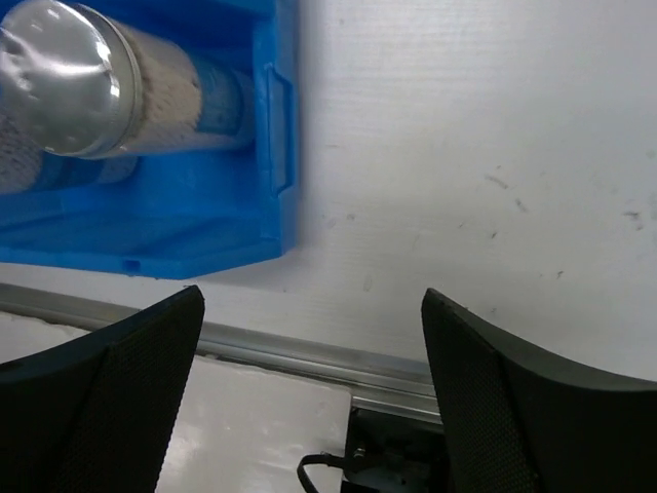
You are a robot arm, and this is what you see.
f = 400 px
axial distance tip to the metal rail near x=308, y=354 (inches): 2.5
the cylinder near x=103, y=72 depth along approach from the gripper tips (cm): 6.3
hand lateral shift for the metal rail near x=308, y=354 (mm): left: 11
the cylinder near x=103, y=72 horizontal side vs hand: left
